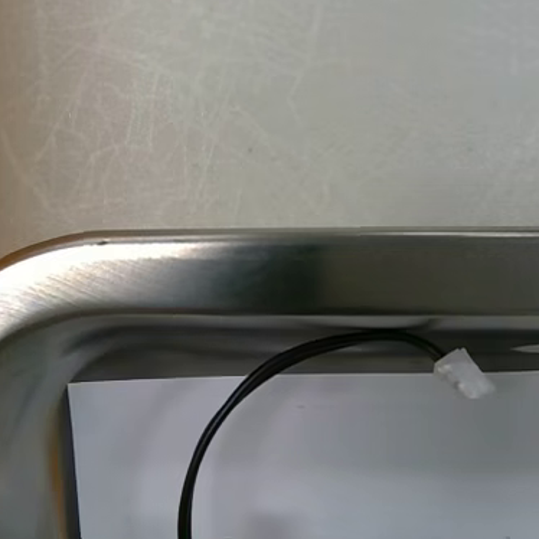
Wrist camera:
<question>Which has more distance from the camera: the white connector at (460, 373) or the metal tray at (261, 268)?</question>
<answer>The white connector</answer>
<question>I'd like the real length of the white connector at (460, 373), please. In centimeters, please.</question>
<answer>Roughly 1.1 centimeters</answer>
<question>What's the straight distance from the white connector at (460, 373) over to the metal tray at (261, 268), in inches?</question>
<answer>Roughly 2.1 inches</answer>
